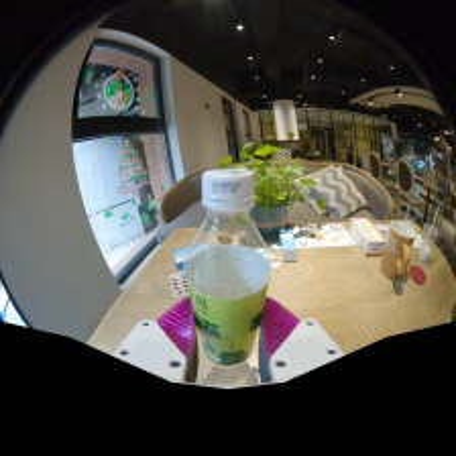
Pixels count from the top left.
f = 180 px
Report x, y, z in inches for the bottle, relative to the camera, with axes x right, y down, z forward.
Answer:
(0.0, 0.8, 3.5)
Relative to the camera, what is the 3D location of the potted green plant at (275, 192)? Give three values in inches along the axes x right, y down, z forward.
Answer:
(5.1, -3.8, 18.8)
